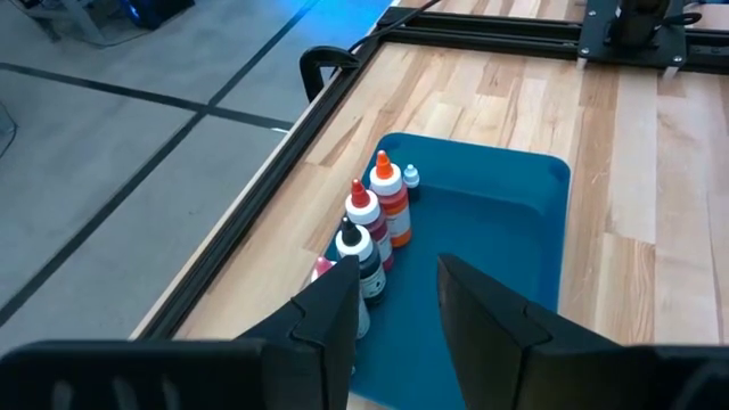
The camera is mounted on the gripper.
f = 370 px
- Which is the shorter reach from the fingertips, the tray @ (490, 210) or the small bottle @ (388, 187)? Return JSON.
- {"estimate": "small bottle"}
